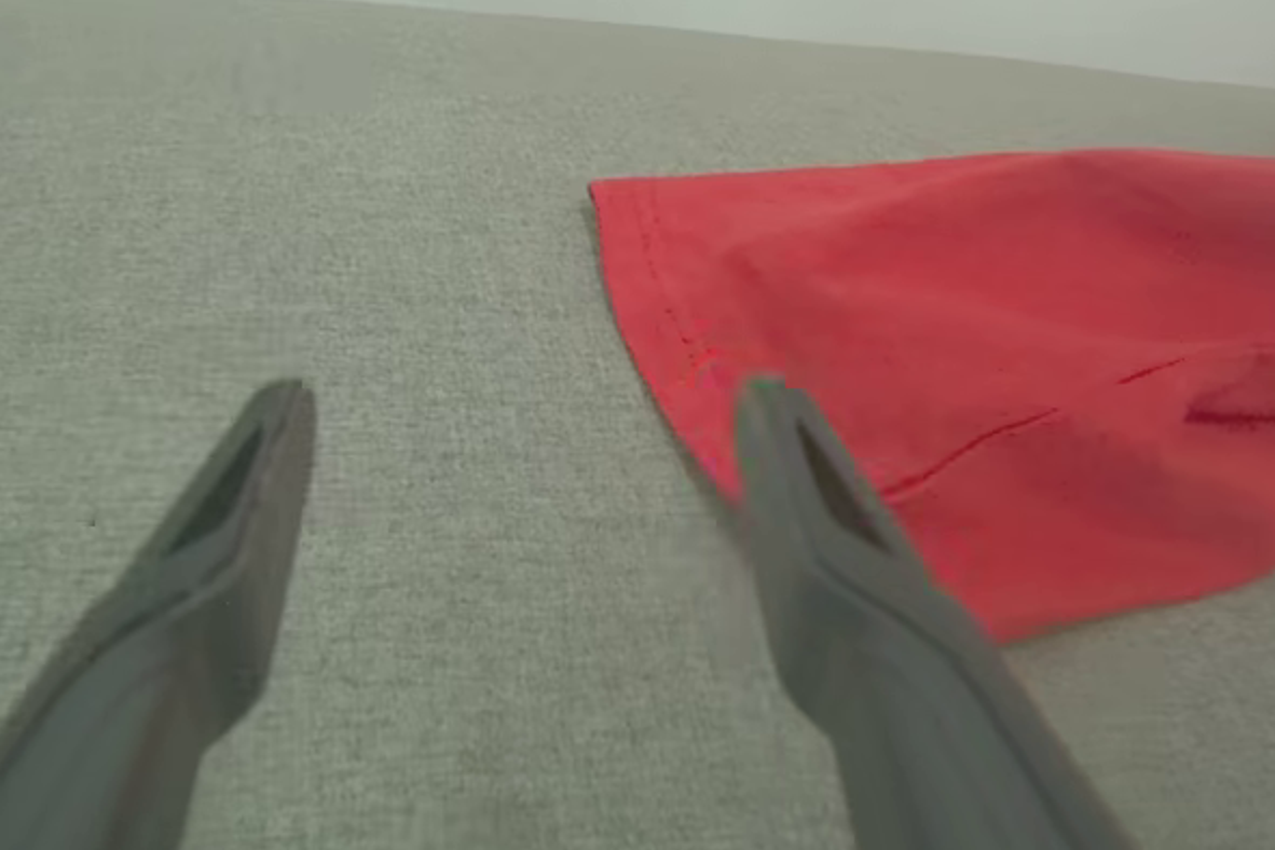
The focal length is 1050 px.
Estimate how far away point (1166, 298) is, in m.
0.244
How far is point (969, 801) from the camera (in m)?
0.065
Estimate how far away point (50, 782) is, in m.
0.066
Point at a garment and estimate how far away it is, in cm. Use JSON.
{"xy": [1146, 354], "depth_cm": 22.1}
